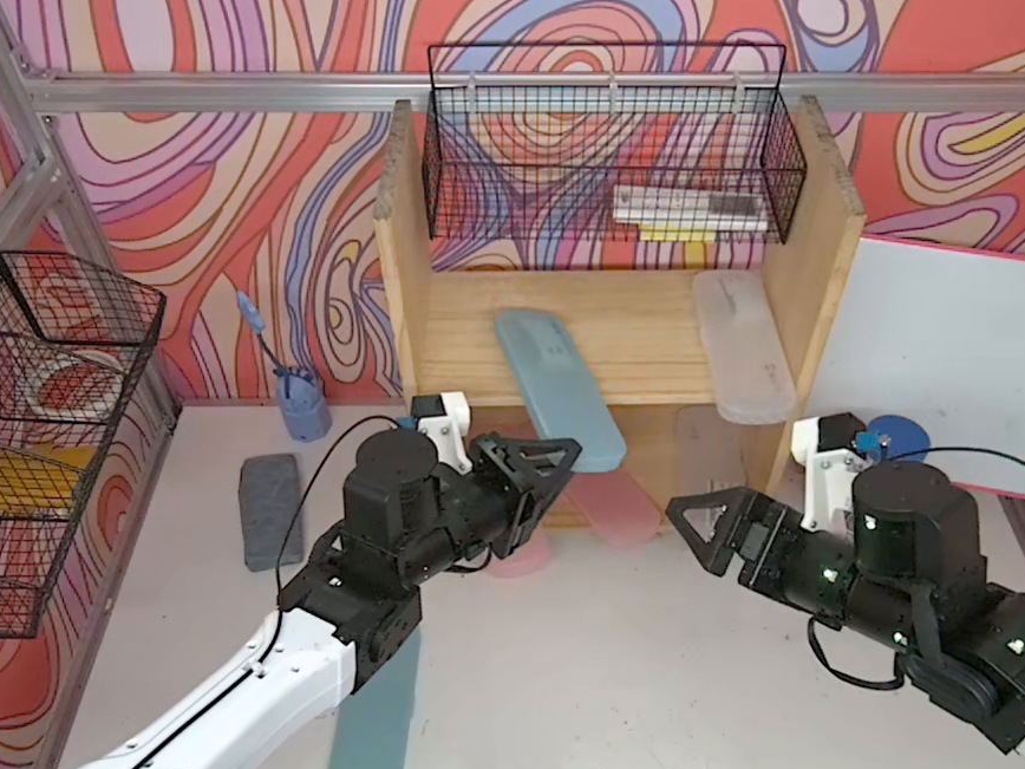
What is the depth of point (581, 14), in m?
0.876
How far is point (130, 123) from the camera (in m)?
0.950
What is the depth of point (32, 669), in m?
0.901
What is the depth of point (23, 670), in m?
0.901
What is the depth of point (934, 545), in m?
0.503
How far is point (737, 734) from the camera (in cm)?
92.6
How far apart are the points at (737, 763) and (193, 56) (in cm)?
93.0
